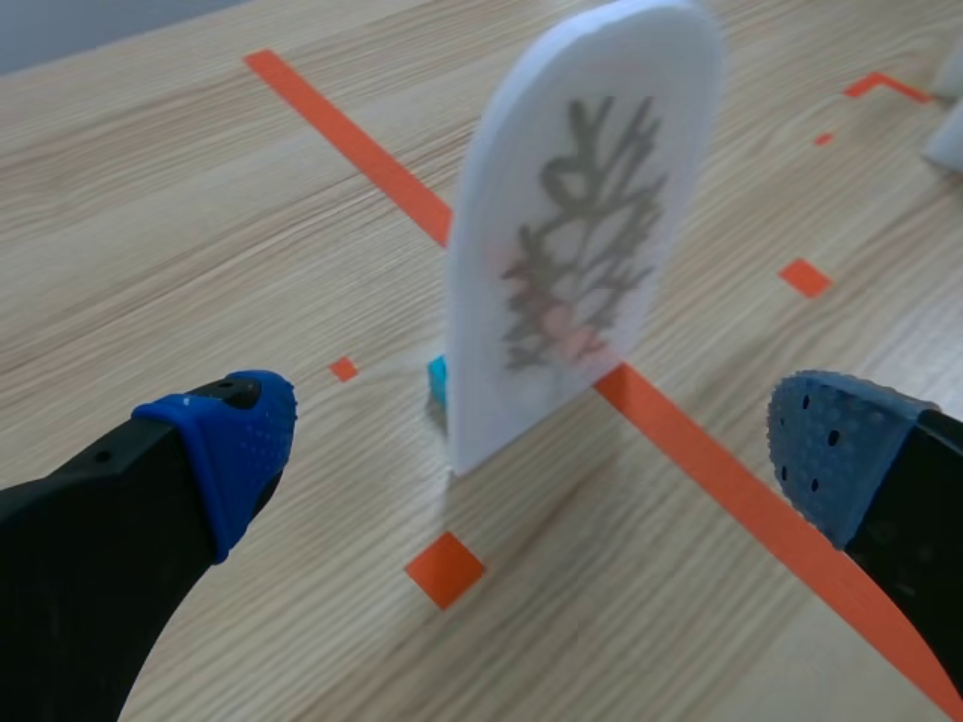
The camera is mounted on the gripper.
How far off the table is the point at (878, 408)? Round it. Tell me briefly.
The point at (878, 408) is 5 inches above the table.

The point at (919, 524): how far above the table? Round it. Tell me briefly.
The point at (919, 524) is 5 inches above the table.

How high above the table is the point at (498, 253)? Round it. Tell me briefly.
Measured up from the table, the point at (498, 253) is at 4 inches.

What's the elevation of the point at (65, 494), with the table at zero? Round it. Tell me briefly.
Relative to the table, the height of the point at (65, 494) is 5 inches.

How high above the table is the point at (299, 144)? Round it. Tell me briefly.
Relative to the table, the height of the point at (299, 144) is 0 inches.

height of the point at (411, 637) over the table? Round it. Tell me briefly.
Relative to the table, the height of the point at (411, 637) is 0 inches.

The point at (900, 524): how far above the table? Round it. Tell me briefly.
The point at (900, 524) is 5 inches above the table.

